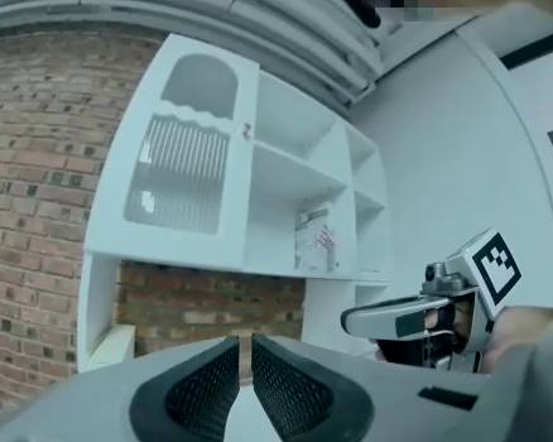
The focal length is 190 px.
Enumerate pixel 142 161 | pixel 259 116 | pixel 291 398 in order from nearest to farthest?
1. pixel 291 398
2. pixel 142 161
3. pixel 259 116

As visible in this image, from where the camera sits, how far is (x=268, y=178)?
653mm

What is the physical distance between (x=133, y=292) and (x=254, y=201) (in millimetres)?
531

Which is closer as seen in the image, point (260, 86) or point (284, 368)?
point (284, 368)

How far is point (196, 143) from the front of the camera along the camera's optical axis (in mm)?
379

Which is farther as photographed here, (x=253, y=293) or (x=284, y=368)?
(x=253, y=293)

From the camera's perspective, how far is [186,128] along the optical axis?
0.373 m

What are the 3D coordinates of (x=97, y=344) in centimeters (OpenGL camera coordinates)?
(-36.0, -25.2, -23.9)

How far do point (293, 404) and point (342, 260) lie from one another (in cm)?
61.6

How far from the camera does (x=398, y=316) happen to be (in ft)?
0.465

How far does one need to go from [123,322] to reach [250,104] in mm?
756

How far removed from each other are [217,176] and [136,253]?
0.732 ft

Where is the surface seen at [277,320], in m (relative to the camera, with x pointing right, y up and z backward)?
(0.013, -0.414, -0.744)

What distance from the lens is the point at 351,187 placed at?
68.6 cm

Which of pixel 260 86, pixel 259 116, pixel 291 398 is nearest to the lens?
pixel 291 398

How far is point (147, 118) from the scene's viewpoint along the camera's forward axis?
1.044 ft

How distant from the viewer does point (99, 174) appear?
18.70 inches

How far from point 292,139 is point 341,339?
85.1cm

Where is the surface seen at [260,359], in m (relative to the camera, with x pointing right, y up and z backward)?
(-0.006, -0.074, -0.087)

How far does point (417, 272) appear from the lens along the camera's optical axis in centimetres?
90.3

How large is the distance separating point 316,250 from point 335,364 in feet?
2.058

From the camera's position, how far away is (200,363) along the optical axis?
0.068 meters

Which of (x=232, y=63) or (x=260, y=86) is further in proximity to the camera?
(x=260, y=86)
